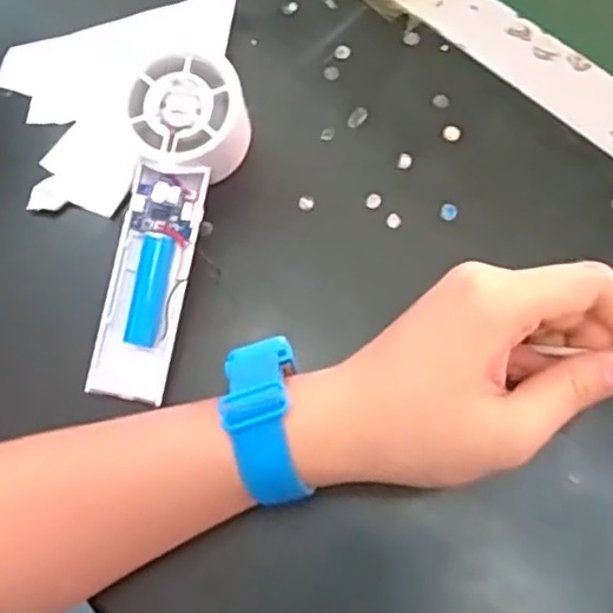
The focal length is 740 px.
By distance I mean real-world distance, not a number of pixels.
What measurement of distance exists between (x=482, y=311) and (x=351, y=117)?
0.156 metres

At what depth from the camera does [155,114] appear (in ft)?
1.056

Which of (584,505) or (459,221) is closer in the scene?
(584,505)

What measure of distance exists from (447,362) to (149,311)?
0.138 m

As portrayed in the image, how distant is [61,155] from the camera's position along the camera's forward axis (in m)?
0.369

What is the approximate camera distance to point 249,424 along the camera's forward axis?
0.269 meters

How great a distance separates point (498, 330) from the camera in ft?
0.835

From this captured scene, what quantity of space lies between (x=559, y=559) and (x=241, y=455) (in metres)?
0.140

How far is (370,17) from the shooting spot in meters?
0.385

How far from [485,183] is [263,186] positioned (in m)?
0.109

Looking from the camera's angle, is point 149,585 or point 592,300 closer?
point 592,300

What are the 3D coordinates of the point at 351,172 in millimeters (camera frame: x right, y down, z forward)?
(23, -69, 364)

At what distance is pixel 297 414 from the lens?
0.897 feet

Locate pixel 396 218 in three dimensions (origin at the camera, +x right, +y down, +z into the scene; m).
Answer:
(0.043, -0.044, 0.356)

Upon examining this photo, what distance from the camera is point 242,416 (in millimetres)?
269

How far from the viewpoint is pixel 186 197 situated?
0.330 metres

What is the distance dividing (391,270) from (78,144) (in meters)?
0.173

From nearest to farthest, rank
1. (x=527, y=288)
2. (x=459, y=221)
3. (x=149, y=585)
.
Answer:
(x=527, y=288)
(x=149, y=585)
(x=459, y=221)

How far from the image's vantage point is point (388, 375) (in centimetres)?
26.5

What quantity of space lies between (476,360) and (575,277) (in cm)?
4.5

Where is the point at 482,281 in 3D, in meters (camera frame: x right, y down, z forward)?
(0.060, -0.010, 0.256)

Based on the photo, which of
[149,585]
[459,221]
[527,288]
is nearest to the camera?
[527,288]
